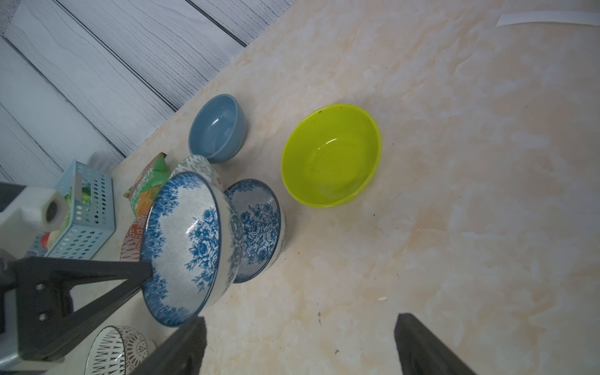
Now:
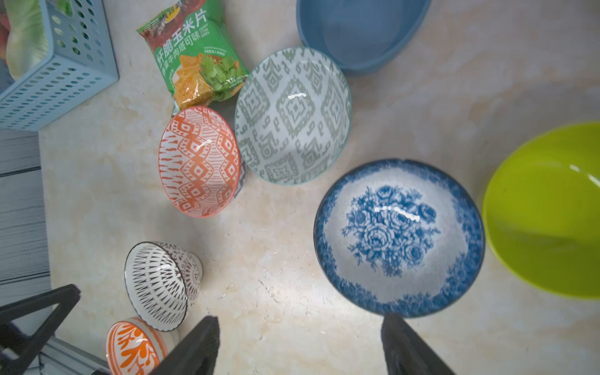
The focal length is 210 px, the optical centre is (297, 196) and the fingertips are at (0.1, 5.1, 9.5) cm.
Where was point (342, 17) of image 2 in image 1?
[211, 135]
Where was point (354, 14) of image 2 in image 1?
[219, 133]
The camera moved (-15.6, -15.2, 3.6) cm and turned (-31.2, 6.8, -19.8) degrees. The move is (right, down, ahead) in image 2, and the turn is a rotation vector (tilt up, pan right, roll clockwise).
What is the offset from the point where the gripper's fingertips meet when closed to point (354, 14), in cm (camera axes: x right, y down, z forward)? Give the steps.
In image 1: (219, 133)
Lens distortion: small
Corrected for the turn = (219, 133) rotated by (31.2, -6.8, 19.8) degrees = (210, -95)
Disparity in x = 210 - 354 = -144 px
Pixels from centre = 210 - 297 = -87 px
Depth = (focal length × move right - pixels from centre × move ahead) / disparity = (210 × (-15.6) - (-87) × 3.6) / (-144) = (-3276 - (-313.2)) / (-144) = -2962.8 / (-144) = 20.6 cm
Right of the camera ≈ 5.6 cm
Down from the camera ≈ -16.7 cm
From the fingertips = (right, down, depth) - fingertips = (5.6, -16.7, 20.6) - (0.1, 5.1, 9.5) = (5.5, -21.8, 11.1) cm
If I closed now, would that point be between the fingertips? no
